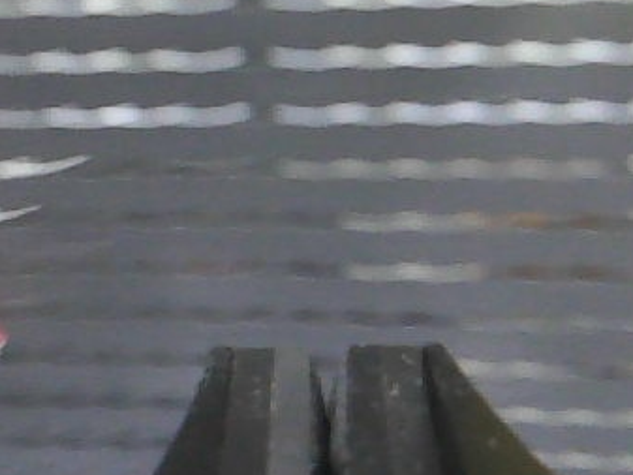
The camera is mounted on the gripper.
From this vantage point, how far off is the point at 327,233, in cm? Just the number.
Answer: 27.0
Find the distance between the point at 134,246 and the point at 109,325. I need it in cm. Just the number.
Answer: 3.1
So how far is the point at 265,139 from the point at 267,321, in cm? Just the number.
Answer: 6.0
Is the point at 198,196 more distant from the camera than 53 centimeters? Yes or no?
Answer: No.
